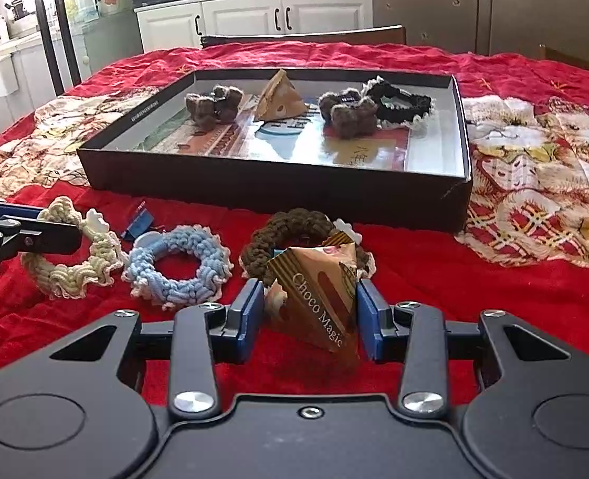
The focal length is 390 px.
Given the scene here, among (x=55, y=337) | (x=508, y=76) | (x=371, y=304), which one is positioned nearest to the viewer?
(x=371, y=304)

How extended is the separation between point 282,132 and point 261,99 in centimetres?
4.5

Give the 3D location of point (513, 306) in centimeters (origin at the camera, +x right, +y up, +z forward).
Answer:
(11.7, -3.9, 18.5)

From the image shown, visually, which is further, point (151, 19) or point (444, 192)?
point (151, 19)

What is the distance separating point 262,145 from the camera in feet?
1.13

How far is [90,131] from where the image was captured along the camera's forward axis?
17.23 inches

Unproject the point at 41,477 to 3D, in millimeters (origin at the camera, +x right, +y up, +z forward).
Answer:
(-34, -33, 37)

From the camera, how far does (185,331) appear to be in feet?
0.28

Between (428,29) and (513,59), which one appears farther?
(428,29)

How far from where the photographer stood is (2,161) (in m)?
0.41

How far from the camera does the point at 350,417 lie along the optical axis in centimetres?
5.7

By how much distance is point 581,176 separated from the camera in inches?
10.56

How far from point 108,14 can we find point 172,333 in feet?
7.78

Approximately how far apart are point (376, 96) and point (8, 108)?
3221 mm

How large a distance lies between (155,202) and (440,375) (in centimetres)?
27.5

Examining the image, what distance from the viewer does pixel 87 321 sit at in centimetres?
20.7

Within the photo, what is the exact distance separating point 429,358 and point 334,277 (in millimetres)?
63

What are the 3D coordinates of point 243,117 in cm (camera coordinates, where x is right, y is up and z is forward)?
(-5.4, 12.7, 39.6)

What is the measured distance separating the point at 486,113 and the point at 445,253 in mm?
222

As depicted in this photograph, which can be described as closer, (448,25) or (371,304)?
(371,304)

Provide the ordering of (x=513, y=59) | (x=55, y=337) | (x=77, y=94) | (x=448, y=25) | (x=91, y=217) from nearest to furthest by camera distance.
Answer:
(x=55, y=337), (x=91, y=217), (x=513, y=59), (x=77, y=94), (x=448, y=25)

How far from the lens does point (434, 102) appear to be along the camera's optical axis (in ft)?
1.23

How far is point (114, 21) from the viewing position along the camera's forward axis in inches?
72.31
